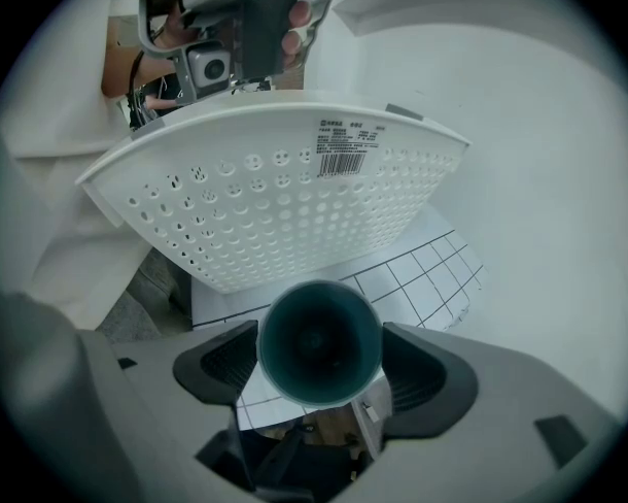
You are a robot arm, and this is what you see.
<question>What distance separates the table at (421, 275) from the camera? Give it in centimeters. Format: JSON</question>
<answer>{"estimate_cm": 27.0}</answer>
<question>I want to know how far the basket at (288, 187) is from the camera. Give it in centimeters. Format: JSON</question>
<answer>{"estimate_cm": 10.7}</answer>
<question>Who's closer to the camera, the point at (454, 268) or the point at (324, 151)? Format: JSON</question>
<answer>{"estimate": "point at (324, 151)"}</answer>
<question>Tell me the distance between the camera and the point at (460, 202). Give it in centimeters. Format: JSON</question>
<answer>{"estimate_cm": 32.2}</answer>
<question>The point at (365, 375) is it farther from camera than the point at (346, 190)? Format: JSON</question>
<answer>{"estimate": false}</answer>
